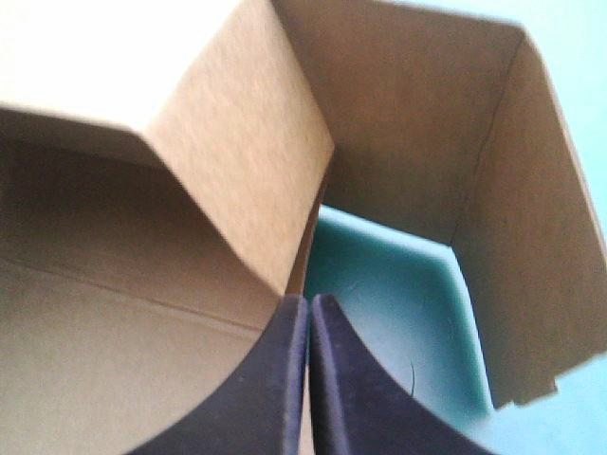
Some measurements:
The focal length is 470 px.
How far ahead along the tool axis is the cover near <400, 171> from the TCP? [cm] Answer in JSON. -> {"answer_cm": 15.7}
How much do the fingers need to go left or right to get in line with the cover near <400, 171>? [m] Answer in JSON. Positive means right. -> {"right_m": 0.055}
